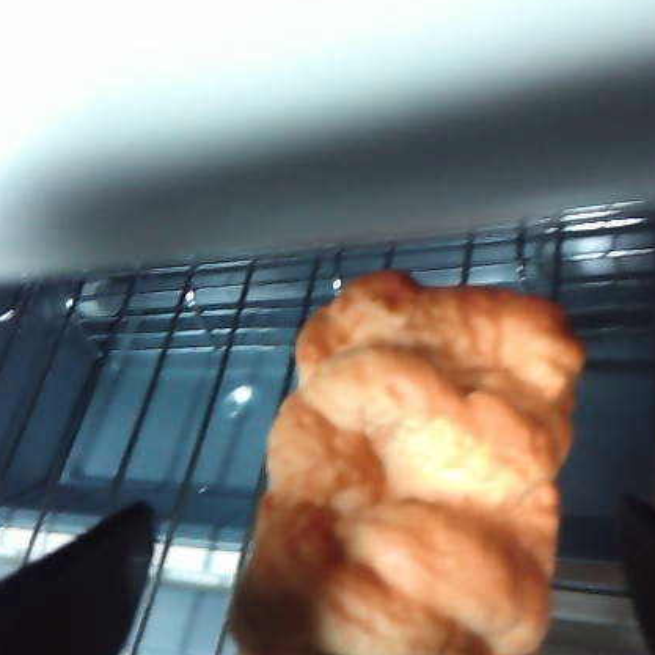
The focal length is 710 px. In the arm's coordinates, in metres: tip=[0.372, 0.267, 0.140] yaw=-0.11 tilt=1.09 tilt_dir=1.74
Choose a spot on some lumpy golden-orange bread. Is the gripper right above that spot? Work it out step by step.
Lumpy golden-orange bread: at (391, 602)
Spot straight below the gripper: (390, 522)
Gap right in the picture ~ 0.006 m
Gap up in the picture ~ -0.018 m
Picture right, in the arm's axes = (cos(yaw), sin(yaw)) = (cos(-0.11), sin(-0.11)) = (0.994, -0.110)
Picture up, in the arm's axes = (-sin(yaw), cos(yaw)) = (0.110, 0.994)
Move = gap right * picture right + gap up * picture up = 0.006 * (0.994, -0.110) + (-0.018) * (0.110, 0.994) = (0.004, -0.019) m
Target = tip + move = (0.372, 0.267) + (0.004, -0.019) = (0.376, 0.248) m
Length of the move = sqrt(0.004**2 + (-0.019)**2) = 0.019 m
Lined up (within 0.02 m)? 0.019 < 0.02, so yes
